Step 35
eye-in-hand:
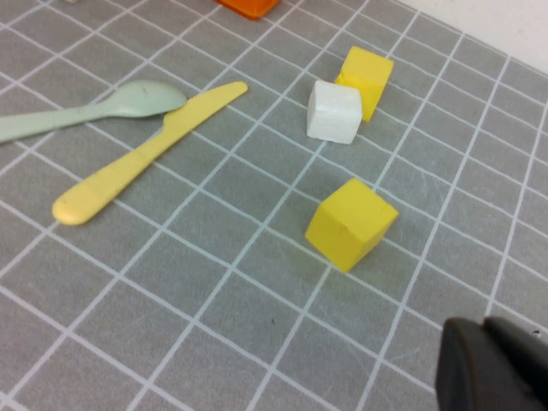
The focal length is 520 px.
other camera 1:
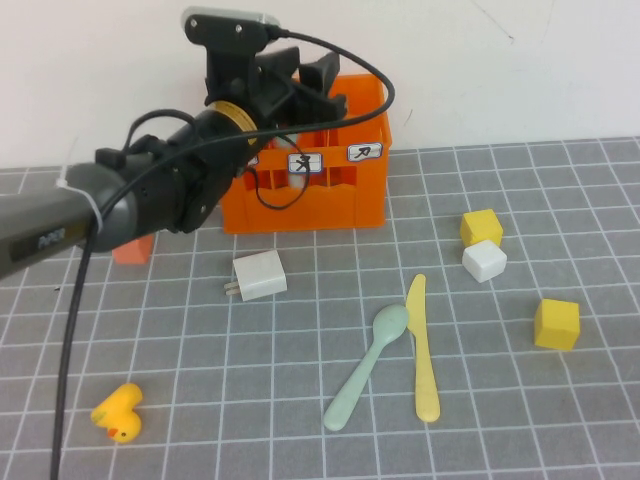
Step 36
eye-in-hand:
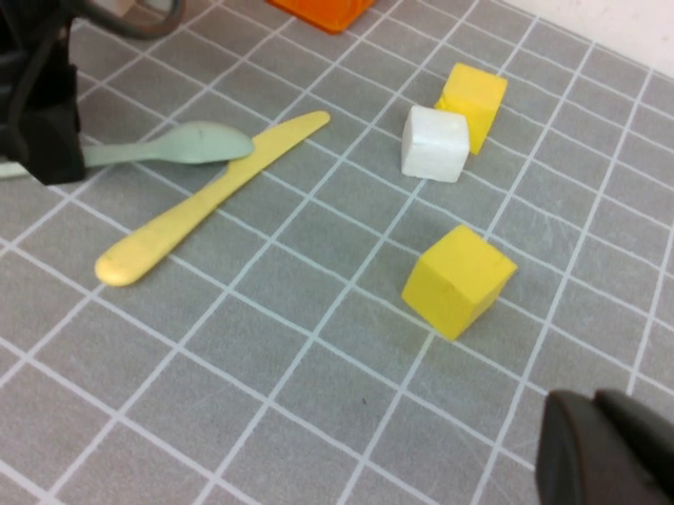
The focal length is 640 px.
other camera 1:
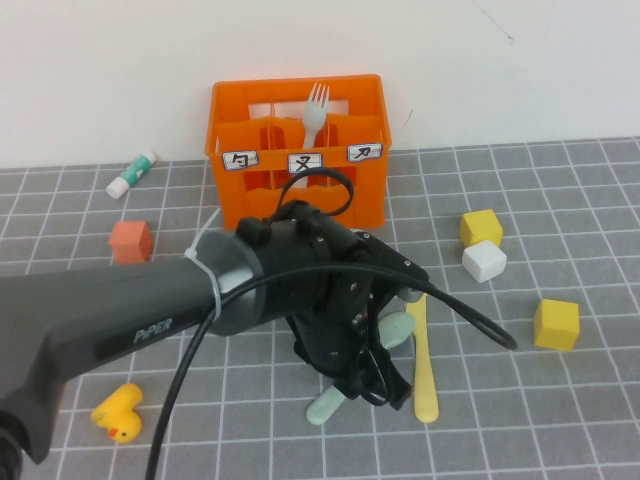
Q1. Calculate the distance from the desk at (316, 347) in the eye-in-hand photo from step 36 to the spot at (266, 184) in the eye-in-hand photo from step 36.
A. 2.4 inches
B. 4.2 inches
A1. B

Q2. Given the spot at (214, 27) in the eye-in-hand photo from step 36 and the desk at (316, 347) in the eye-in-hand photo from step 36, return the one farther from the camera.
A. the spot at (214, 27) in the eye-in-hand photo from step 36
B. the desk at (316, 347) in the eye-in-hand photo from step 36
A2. A

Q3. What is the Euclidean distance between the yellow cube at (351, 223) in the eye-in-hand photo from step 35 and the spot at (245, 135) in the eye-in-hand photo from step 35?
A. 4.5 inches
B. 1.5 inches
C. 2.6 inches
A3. A

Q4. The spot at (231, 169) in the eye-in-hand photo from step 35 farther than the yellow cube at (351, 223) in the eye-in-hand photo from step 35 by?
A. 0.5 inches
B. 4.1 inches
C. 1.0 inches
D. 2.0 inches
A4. D

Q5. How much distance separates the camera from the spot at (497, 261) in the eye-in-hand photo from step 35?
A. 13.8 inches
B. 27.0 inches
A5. A

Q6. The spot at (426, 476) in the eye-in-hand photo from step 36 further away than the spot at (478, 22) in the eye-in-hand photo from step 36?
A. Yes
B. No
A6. B

